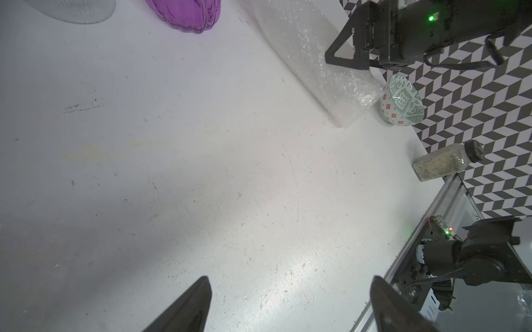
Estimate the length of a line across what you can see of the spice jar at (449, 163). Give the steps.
Actual span ~ 5.7 cm
Opposite edges: (444, 147), (453, 173)
Span in the image = sqrt((453 - 444)**2 + (173 - 147)**2) = 28 px
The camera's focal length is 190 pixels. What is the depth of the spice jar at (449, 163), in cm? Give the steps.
Depth = focal length * actual span / span in the image = 190 * 5.7 / 28 = 38.7 cm
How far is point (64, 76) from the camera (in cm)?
21.1
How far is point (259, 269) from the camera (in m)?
0.246
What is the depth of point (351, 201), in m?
0.348
